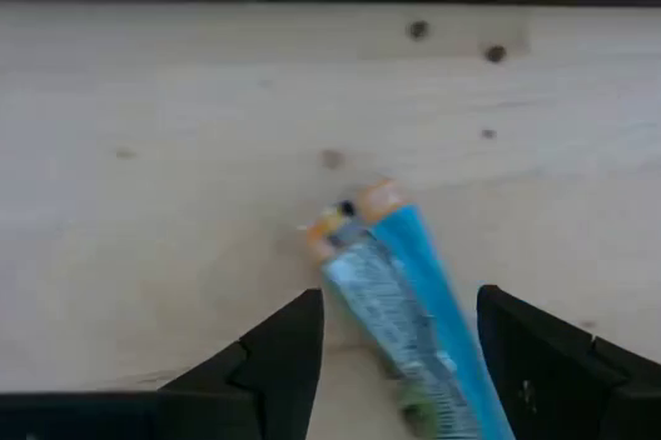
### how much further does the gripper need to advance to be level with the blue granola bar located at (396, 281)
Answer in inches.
about 0.6 inches

